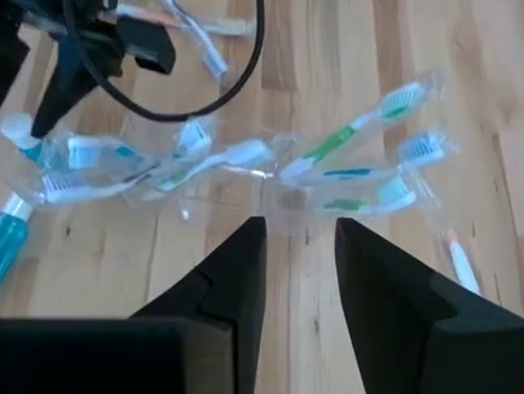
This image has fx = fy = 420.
**Question:** Cutting the print down the middle and keeping only the left piece, would you still have most of the white cap at (18, 122)?
**Answer:** yes

**Question:** Suppose the white cap at (18, 122) gets nudged to the right in the picture; would it end up more centred?
**Answer:** yes

